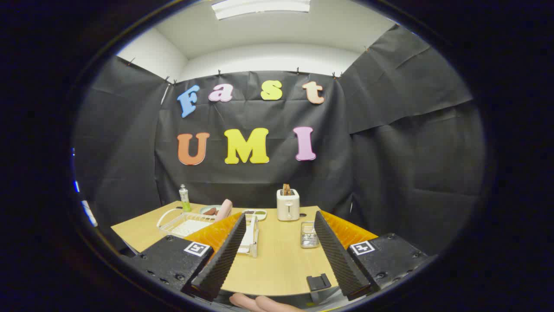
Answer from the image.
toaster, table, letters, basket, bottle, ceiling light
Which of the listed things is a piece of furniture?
Table

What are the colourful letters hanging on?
On a black curtain

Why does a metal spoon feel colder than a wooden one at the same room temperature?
Metal conducts heat away from your hand faster than wood does.

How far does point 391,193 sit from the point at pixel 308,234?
0.621 m

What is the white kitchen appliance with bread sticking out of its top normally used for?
It is used to brown slices of bread with heat.

